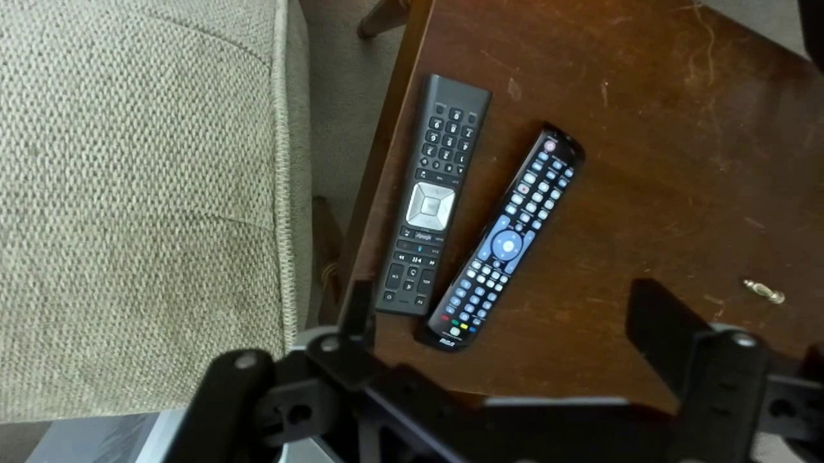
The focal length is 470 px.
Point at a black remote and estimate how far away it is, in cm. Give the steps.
Location: (450, 328)
Edges: (437, 347), (569, 137)
Size in the image = √((569 - 437)² + (347 - 137)²) = 248 px
Actual size ≈ 20.2 cm
Depth = focal length · actual size / size in the image = 470 · 20.2 / 248 = 38.3 cm
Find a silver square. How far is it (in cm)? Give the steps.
Location: (433, 197)
Edges: (424, 227), (436, 185)
Size in the image = √((436 - 424)² + (227 - 185)²) = 44 px
Actual size ≈ 3.3 cm
Depth = focal length · actual size / size in the image = 470 · 3.3 / 44 = 35.2 cm
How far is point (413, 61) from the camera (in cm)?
35.6
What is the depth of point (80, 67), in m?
0.22
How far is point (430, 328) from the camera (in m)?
0.39
